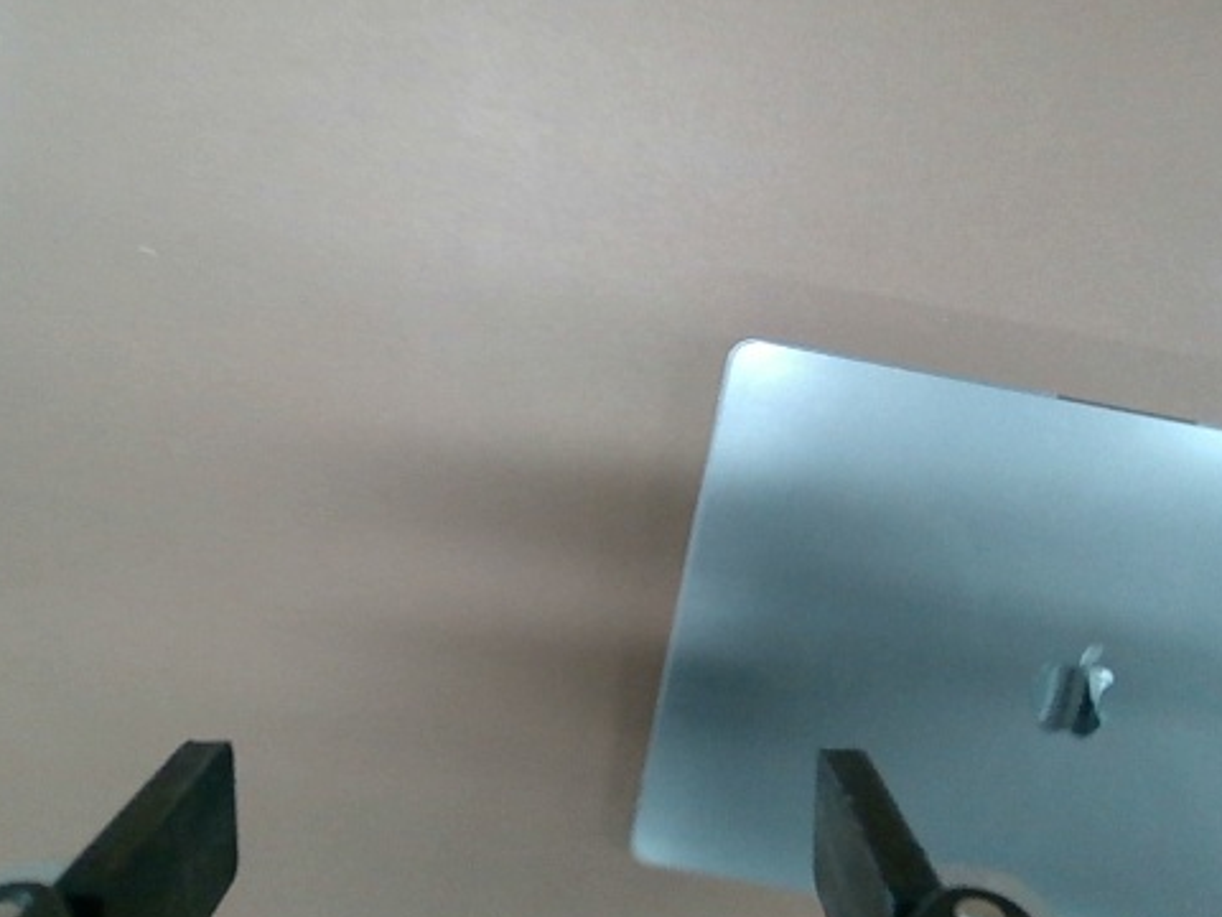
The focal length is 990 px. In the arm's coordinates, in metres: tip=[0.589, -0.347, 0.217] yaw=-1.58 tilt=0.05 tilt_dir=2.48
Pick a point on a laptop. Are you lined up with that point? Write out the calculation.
Laptop: pixel (1101, 630)
Spot straight below the gripper: (581, 483)
Offset right in the image ≈ 0.199 m
Offset up in the image ≈ -0.059 m
Image right, in the arm's axes = (cos(yaw), sin(yaw)) = (cos(-1.58), sin(-1.58)) = (-0.009, -1.000)
Image up, in the arm's axes = (-sin(yaw), cos(yaw)) = (1.000, -0.009)
Move = offset right × image right + offset up × image up = 0.199 × (-0.009, -1.000) + (-0.059) × (1.000, -0.009) = (-0.061, -0.198) m
New position = tip + move = (0.589, -0.347) + (-0.061, -0.198) = (0.528, -0.545) m
Distance to move = √((-0.061)² + (-0.198)²) = 0.207 m
Lined up (within 0.02 m)? 0.207 ≥ 0.02, so no
